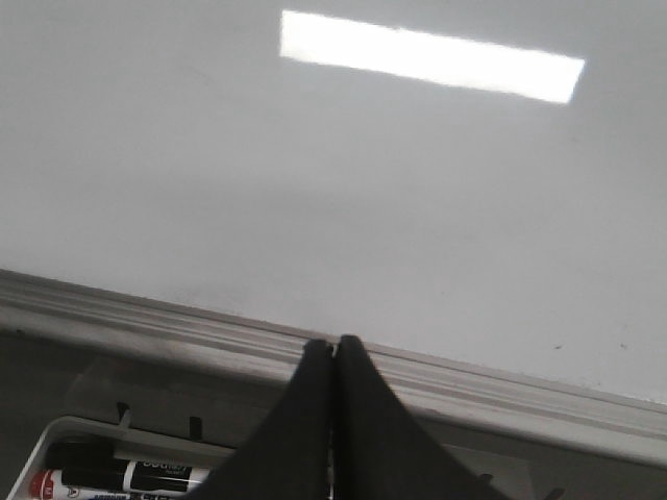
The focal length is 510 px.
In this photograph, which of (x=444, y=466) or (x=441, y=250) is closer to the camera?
(x=444, y=466)

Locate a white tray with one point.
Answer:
[63,458]

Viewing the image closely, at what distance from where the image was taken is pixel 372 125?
0.664ft

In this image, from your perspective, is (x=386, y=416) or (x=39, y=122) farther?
(x=39, y=122)

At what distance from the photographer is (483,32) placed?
0.707 feet

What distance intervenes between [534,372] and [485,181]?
73mm

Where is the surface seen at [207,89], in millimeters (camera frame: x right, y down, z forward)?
(-51, -59, 201)

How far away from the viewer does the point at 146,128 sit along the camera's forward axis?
0.635 feet

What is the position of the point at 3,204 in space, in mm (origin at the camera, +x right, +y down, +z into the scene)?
(-121, -12, 186)

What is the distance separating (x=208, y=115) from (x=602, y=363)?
0.17m

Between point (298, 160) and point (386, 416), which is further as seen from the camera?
point (298, 160)

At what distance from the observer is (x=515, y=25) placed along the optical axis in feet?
0.71

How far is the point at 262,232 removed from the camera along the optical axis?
188mm

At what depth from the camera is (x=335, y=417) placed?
9.4 cm

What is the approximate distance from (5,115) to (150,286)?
0.279ft

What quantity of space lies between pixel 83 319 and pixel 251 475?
13.2 cm

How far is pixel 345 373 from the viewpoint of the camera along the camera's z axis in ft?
0.31

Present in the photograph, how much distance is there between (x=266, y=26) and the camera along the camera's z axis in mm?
209

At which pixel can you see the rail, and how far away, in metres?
[157, 318], 0.179 metres
